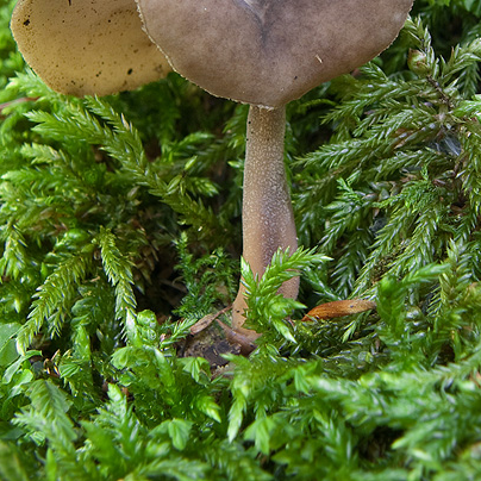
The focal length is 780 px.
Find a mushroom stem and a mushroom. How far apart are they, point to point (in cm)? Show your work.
Mushroom stem: pixel (266, 201), depth ≈ 8.0 cm
Mushroom: pixel (241, 23), depth ≈ 6.6 cm
Gap in the image plane ≈ 1.7 cm
Depth gap = 8.0 - 6.6 = 1.4 cm
Total distance = √(gap in the image plane² + depth gap²) = √(1.7² + 1.4²) = 2.2 cm
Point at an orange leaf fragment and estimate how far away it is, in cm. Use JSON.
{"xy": [338, 308], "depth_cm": 7.6}
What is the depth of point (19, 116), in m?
0.10
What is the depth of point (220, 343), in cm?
8.0
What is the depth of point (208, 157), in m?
0.10
